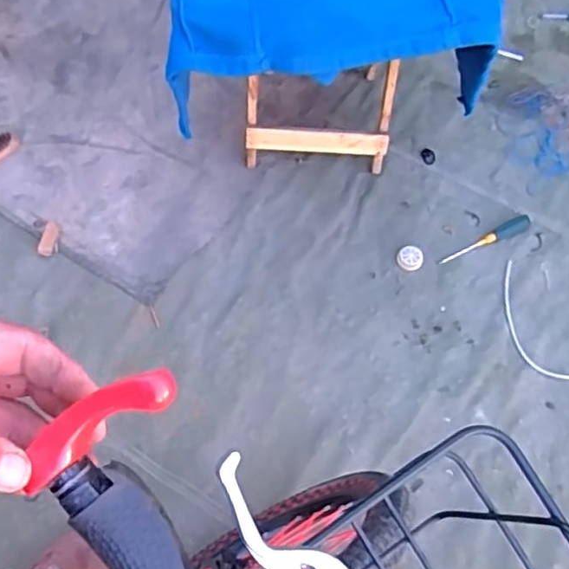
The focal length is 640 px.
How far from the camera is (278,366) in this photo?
4.075 feet

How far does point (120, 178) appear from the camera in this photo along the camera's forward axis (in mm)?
1433

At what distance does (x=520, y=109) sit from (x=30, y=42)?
3.918 ft

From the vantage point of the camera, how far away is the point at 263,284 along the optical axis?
1310 millimetres

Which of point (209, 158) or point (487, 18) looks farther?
point (209, 158)

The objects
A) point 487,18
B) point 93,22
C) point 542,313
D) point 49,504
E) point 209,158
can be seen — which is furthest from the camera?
point 93,22

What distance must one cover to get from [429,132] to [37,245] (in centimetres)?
90.2

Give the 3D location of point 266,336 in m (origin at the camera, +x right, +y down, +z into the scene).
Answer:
(-0.037, 0.104, 1.266)

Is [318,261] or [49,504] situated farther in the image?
[318,261]

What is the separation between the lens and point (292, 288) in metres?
1.30

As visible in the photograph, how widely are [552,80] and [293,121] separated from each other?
1.933ft

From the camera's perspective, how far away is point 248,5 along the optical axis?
0.95 meters

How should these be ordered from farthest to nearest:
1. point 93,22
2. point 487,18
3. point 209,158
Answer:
1. point 93,22
2. point 209,158
3. point 487,18

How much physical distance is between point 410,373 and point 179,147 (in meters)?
0.73

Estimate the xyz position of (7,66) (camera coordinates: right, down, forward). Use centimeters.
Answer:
(-68.8, -54.1, 157.8)

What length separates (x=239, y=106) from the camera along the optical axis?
5.023ft

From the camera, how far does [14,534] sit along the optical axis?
107.4 cm

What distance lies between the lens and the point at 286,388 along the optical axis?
1.22 meters

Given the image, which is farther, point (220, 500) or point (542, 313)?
point (542, 313)

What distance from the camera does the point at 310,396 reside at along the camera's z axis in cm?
121.4

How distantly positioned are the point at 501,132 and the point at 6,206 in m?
1.11

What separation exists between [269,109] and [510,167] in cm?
55.0

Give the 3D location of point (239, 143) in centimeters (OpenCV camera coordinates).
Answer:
(-10.3, -31.8, 145.1)
